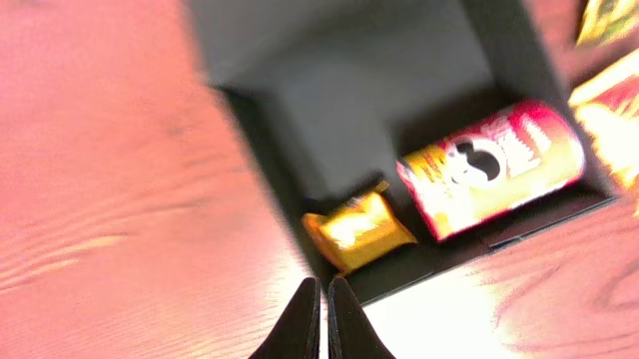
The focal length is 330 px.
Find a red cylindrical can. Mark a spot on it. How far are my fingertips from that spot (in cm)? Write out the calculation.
Where the fingertips would meet: at (318, 294), depth ~ 9.5 cm
Red cylindrical can: at (511, 159), depth ~ 20.7 cm
Ahead = object depth - fingertip depth = 20.7 - 9.5 = 11.2 cm
Right of the fingertips ~ 12.3 cm
Down from the fingertips ~ -4.7 cm
Distance = sqrt(ahead**2 + right**2 + down**2) = sqrt(11.2**2 + 12.3**2 + (-4.7)**2) = 17.3 cm
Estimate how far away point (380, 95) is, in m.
0.278
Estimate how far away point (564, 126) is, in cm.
20.3
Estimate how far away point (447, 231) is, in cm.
21.7
